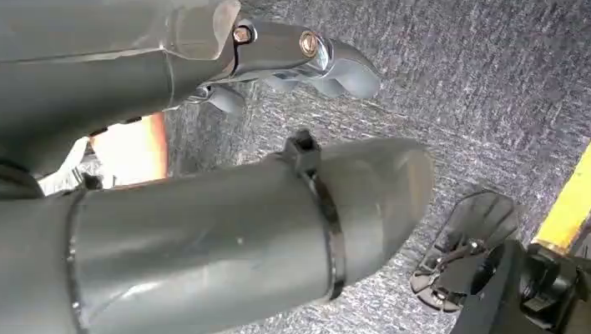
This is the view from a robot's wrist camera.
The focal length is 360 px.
> From the camera's point of view, which is nearer: the spot at pixel (267, 97) or the spot at pixel (439, 224)?
the spot at pixel (439, 224)
> Compare the depth of the spot at pixel (590, 189) and the spot at pixel (407, 252). Which is farther?
the spot at pixel (407, 252)
> How far off is the spot at pixel (478, 35) from whoever took this picture?
about 584mm
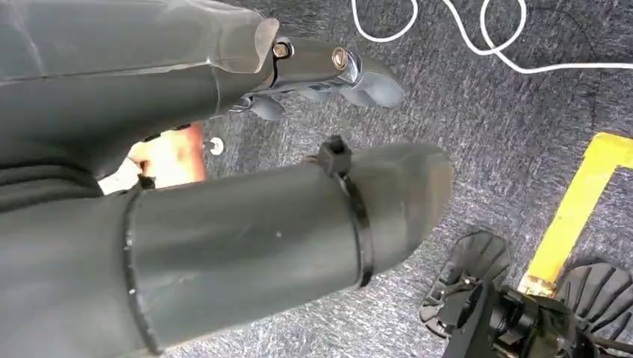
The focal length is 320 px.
> From the camera's point of view, which is nearer: the spot at pixel (490, 315) or the spot at pixel (542, 76)?
the spot at pixel (490, 315)
> How far off is the spot at pixel (452, 125) from whoever took this picture?
about 633mm
